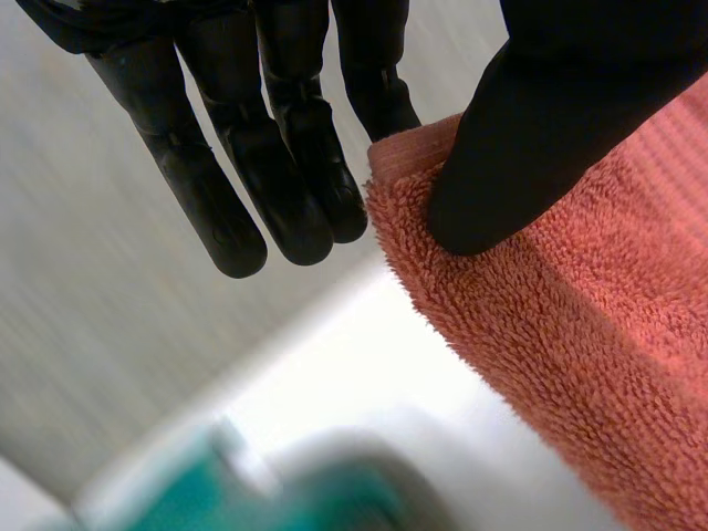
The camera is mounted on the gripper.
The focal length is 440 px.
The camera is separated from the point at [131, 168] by 0.502 m.
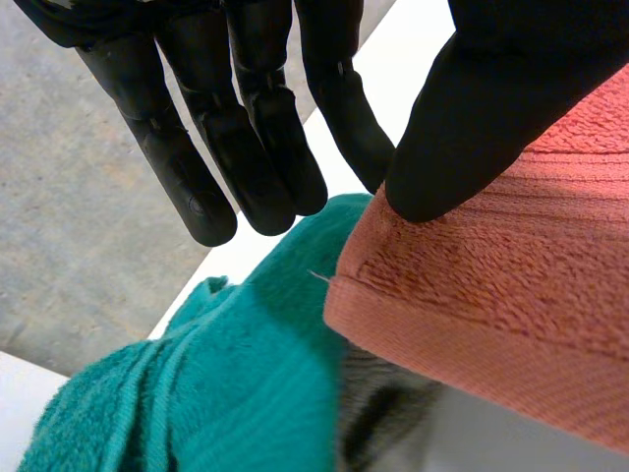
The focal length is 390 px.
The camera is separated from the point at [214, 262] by 0.515 m.
